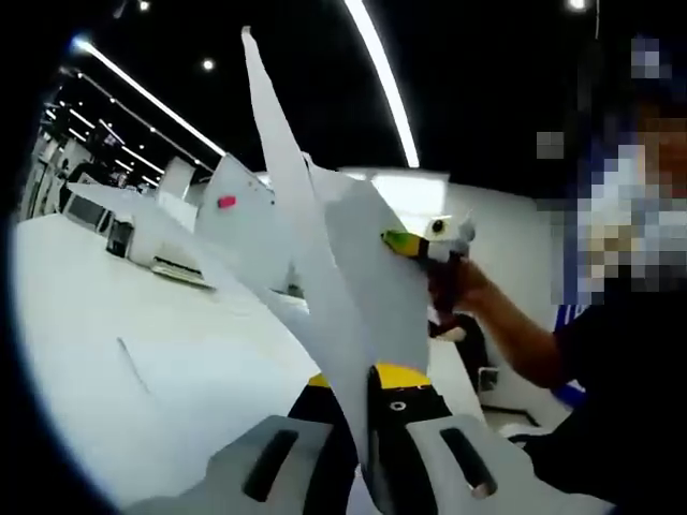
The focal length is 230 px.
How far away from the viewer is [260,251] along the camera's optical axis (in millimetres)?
1328

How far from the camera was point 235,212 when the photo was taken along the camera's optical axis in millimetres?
1087

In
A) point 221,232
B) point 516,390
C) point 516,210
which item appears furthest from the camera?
point 516,210

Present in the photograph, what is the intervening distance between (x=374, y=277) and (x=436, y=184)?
9.444 feet

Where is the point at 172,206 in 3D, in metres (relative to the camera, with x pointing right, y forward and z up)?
(-0.824, 0.700, 0.225)

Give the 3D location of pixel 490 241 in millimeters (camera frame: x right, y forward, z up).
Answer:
(1470, 2330, 193)

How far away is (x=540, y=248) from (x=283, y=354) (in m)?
2.83

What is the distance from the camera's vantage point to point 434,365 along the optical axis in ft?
1.93

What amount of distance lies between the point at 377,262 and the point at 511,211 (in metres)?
2.82

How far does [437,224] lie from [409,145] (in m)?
2.23

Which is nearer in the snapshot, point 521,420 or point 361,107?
point 521,420

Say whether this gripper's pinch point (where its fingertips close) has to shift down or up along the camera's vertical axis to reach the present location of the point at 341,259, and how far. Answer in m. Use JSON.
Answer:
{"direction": "up", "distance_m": 0.050}

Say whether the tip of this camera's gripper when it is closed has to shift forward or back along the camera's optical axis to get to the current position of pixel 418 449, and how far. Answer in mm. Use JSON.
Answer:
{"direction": "back", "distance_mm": 79}

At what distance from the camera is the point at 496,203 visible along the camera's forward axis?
2427mm

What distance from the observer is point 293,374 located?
0.924 feet

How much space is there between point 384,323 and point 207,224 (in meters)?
1.07

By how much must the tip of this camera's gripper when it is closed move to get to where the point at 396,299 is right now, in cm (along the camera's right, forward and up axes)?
(4.3, 14.5, 0.1)

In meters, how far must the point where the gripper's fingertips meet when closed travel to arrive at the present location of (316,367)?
0.27

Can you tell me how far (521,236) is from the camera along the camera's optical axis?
2.20m

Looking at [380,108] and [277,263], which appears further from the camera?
[380,108]

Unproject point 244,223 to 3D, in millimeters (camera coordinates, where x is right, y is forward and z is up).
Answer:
(-678, 1160, 199)

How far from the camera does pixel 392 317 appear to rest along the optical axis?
10.27 inches

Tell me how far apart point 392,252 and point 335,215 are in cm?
8.6

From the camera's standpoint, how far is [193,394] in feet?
0.44

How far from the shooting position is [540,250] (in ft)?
6.78

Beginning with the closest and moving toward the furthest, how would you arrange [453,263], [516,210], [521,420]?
[453,263], [521,420], [516,210]

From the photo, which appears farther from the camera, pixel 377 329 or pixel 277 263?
pixel 277 263
